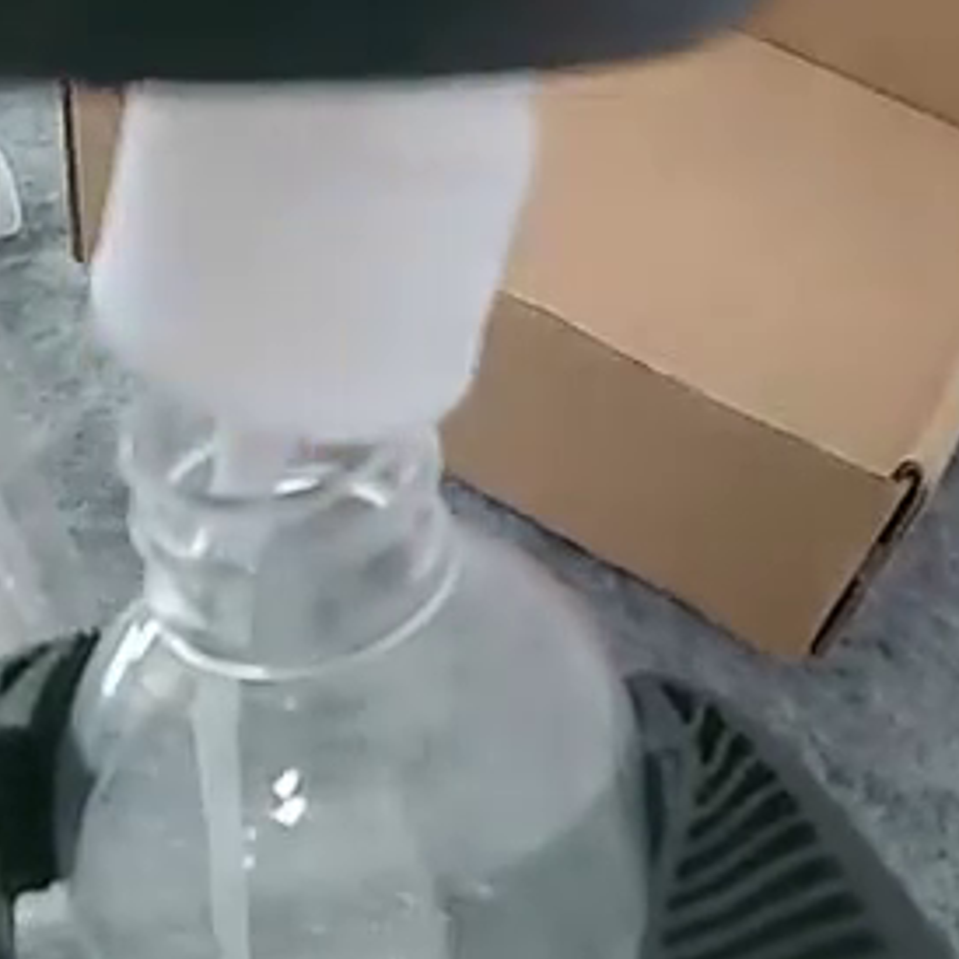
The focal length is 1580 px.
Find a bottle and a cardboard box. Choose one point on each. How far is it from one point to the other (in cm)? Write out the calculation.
Bottle: at (362, 848), depth ≈ 11.0 cm
Cardboard box: at (792, 225), depth ≈ 32.9 cm
Difference across the image ≈ 11.0 cm
Depth difference = 32.9 - 11.0 = 21.9 cm
Distance = √(difference across the image² + depth difference²) = √(11.0² + 21.9²) = 24.5 cm
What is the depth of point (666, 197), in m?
0.331
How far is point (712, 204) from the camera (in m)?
0.331
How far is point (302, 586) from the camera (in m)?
0.105
